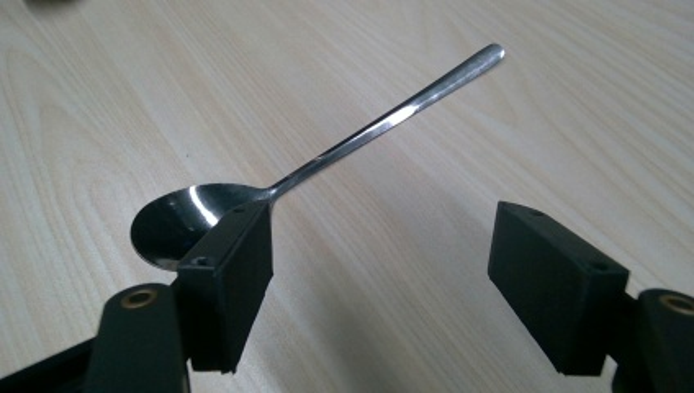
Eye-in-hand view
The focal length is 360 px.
How far is the spot at (645, 153) from me, looking through this camera? Answer: The camera's distance to the spot at (645, 153) comes out to 6.3 in.
How far is the spot at (432, 329) from me, looking through this camera? Answer: The camera's distance to the spot at (432, 329) comes out to 5.2 in.
How far is the spot at (558, 135) from me, looking through this camera? Answer: The camera's distance to the spot at (558, 135) comes out to 6.4 in.
